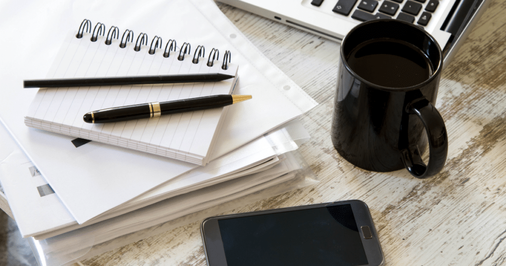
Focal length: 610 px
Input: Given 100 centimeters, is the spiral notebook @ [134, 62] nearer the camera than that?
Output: yes
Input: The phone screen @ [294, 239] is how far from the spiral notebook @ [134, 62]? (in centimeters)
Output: About 17.3 centimeters.
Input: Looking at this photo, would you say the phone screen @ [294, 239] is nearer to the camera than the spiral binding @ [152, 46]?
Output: yes
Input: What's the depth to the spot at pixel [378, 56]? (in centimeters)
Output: Roughly 40.9 centimeters.
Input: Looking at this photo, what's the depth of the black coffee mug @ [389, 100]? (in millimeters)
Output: That's 376 millimeters.
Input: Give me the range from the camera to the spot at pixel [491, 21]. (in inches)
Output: Its depth is about 21.0 inches.
